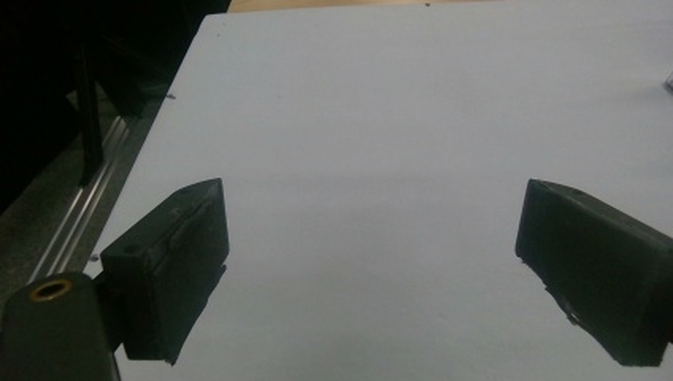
Input: What's the depth of the spot at pixel (591, 69) in this frame? Reply in plain English.
Output: The estimated depth of the spot at pixel (591, 69) from the camera is 24.4 centimetres.
Input: I'd like the distance from the camera to the spot at pixel (526, 183). Reply in plain English.
Output: The spot at pixel (526, 183) appears at a camera distance of 18.1 centimetres.
Input: How far from the camera would you say the spot at pixel (384, 164) is? Reply in plain English.
Output: The photo places the spot at pixel (384, 164) at a depth of 19.3 centimetres.
Input: What's the depth to the spot at pixel (192, 54)? Reply in plain English.
Output: Seen from the camera, the spot at pixel (192, 54) lies at a depth of 27.7 centimetres.
Input: The spot at pixel (432, 350) — depth? Reply in plain English.
Output: The z-distance from the camera to the spot at pixel (432, 350) is 13.2 centimetres.
